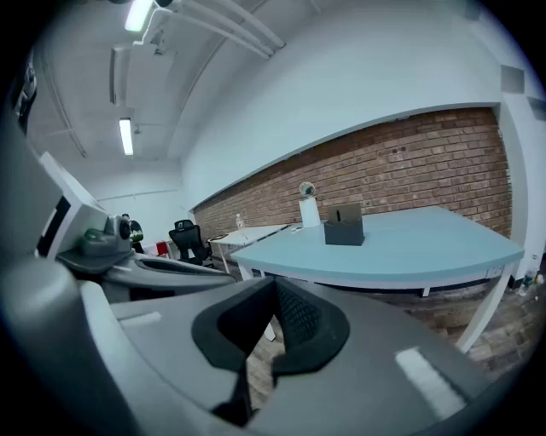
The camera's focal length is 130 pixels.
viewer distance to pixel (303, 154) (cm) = 110
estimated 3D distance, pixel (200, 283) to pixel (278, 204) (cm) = 133
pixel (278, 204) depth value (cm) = 139
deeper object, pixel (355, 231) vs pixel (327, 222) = pixel (327, 222)
